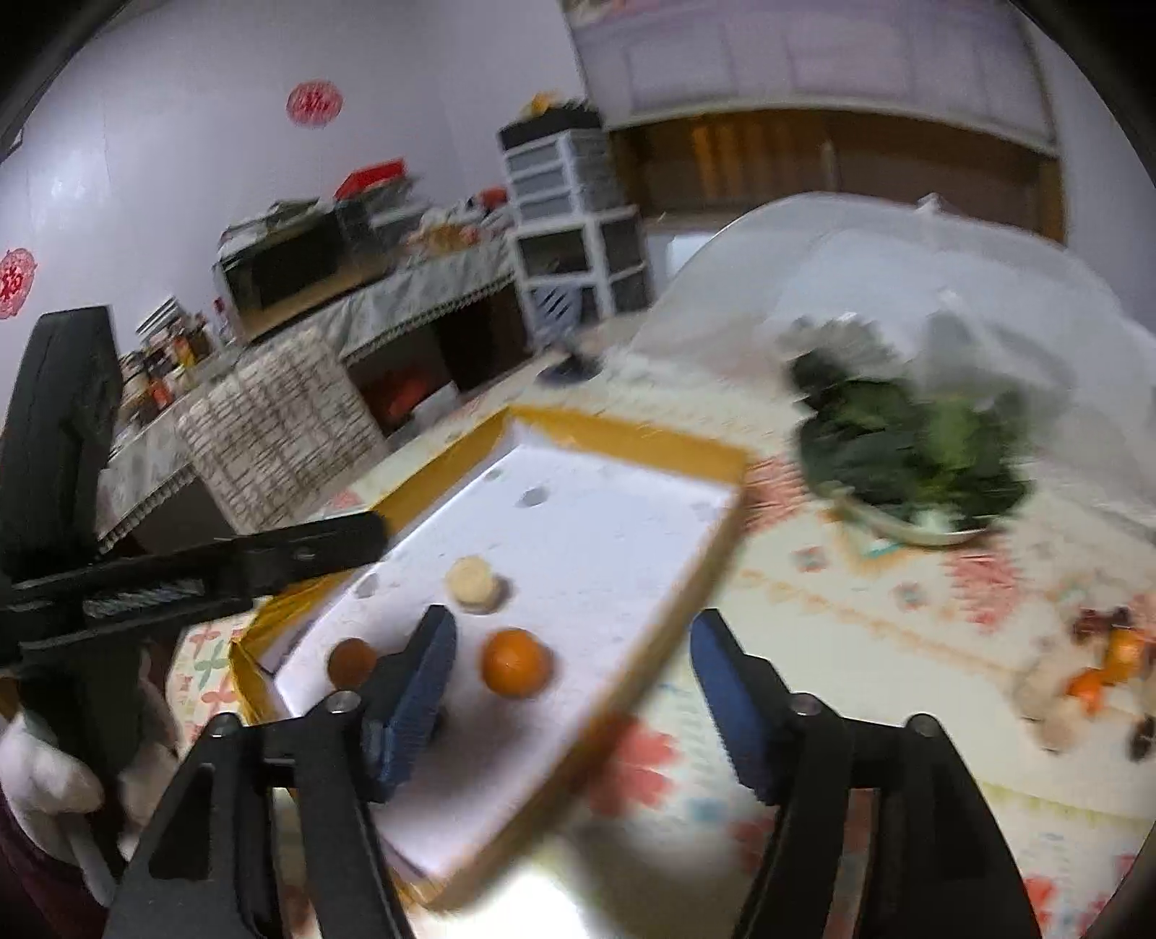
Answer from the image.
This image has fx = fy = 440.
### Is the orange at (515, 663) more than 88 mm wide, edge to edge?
no

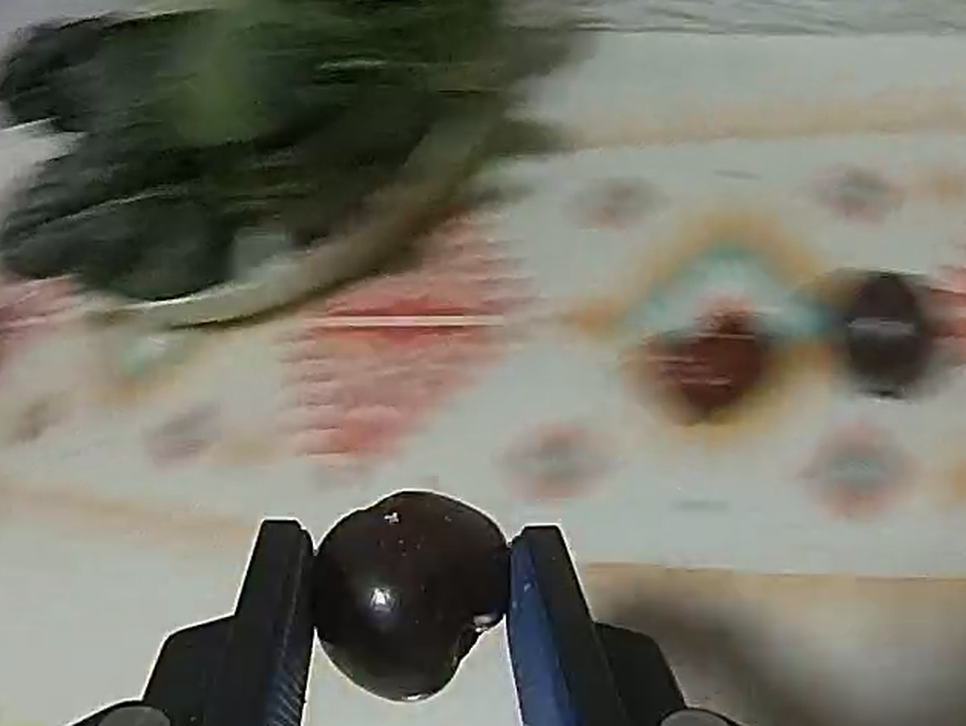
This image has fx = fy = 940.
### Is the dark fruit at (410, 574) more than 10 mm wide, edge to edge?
yes

